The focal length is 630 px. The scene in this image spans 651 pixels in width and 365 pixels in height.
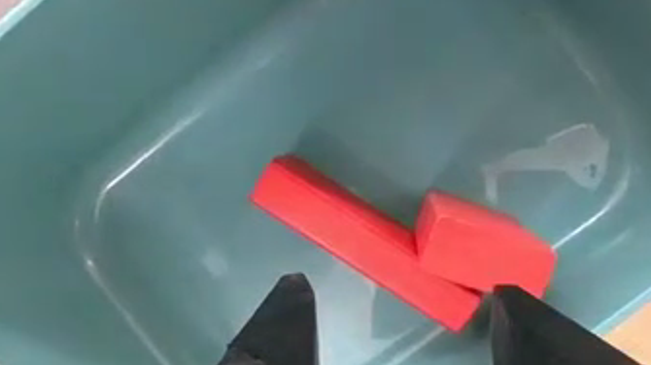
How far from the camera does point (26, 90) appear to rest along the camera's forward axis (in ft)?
0.553

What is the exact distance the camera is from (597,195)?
0.644 feet

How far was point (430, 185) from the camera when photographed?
205mm

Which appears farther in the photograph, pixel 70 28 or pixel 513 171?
pixel 513 171

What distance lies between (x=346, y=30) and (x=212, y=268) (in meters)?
0.092

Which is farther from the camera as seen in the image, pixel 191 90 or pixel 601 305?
pixel 191 90

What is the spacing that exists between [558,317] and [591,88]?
0.131m

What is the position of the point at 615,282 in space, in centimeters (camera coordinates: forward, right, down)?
(16.9, 8.2, 2.8)

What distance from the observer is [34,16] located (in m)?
0.148

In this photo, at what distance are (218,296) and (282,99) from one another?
7.0 centimetres

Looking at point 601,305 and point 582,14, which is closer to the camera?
point 601,305

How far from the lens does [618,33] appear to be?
6.88 inches

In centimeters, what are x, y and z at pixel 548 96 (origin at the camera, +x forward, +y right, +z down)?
(19.7, 7.2, -2.8)

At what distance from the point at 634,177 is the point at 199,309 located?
0.498 ft

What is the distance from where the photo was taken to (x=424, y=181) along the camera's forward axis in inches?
8.09

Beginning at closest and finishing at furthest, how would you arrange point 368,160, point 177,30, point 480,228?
point 480,228, point 177,30, point 368,160

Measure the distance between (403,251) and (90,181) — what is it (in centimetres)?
11.1

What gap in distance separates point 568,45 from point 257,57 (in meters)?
0.100

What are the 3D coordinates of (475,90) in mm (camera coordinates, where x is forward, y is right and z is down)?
(201, 49, -30)

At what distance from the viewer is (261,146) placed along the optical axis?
214 millimetres

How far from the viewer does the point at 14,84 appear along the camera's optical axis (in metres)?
0.164

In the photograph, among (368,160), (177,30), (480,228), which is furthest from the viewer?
(368,160)

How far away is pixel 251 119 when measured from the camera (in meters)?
0.213
